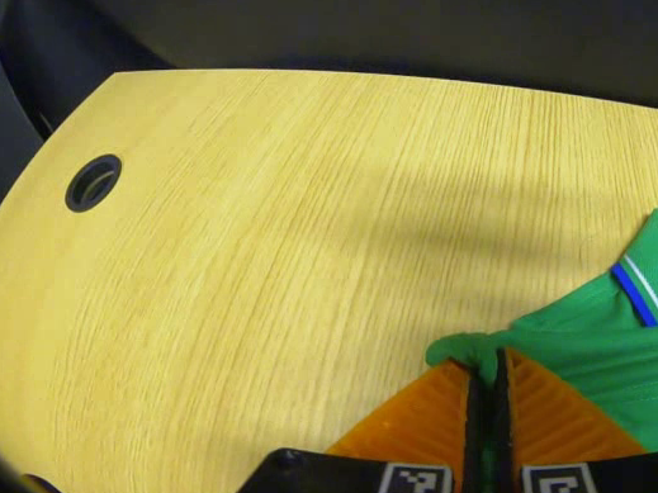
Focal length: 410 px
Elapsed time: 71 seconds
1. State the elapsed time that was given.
71 seconds
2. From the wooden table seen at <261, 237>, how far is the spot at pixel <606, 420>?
173mm
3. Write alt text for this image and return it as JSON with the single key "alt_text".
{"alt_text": "A gripper with orange fingers holding green fabric with a blue and white stripe over a light wooden table"}
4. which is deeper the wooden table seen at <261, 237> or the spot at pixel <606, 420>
The wooden table seen at <261, 237>
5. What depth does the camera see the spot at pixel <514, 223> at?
174mm
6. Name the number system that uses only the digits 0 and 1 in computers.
Binary
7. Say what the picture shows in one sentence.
A gripper with orange fingers pinches a piece of green fabric on a light wood-grain table that has a round black-rimmed hole near one edge.
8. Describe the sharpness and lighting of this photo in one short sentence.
The photo is evenly lit but slightly soft and grainy, with a faint shadow across the table.
